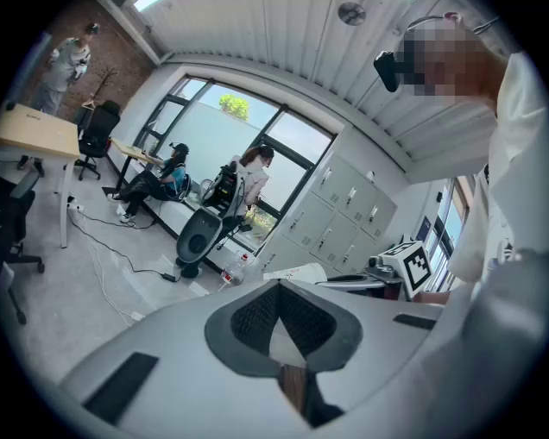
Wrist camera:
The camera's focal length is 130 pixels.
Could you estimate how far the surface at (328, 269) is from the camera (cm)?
about 112.0 cm
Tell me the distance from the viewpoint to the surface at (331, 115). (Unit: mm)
about 1444 mm
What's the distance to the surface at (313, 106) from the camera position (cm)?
about 146.0 cm
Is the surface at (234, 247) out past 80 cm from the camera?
yep
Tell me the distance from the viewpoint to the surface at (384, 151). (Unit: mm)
about 1469 mm
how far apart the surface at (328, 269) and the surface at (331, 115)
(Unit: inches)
about 78.5 in
